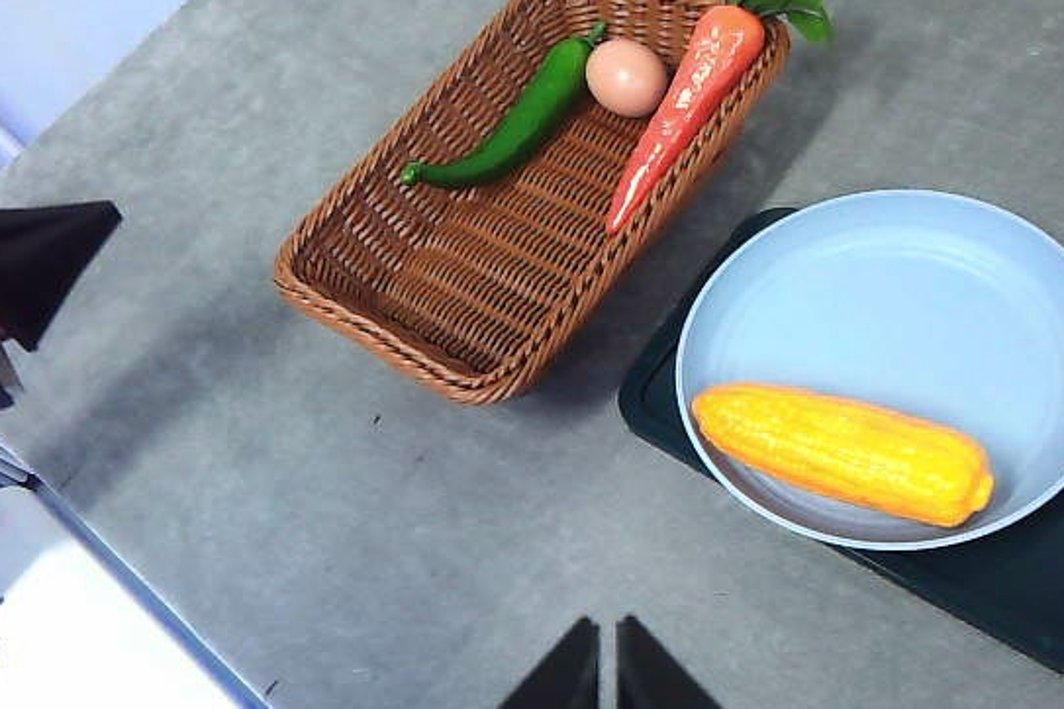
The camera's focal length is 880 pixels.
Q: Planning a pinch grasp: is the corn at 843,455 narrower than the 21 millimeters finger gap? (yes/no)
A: no
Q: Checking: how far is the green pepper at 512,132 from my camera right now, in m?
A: 0.555 meters
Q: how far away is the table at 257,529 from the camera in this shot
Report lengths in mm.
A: 506 millimeters
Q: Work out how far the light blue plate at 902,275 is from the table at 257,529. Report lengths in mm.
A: 383 millimeters
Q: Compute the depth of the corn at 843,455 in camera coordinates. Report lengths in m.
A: 0.384 meters
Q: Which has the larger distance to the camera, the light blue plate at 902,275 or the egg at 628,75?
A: the egg
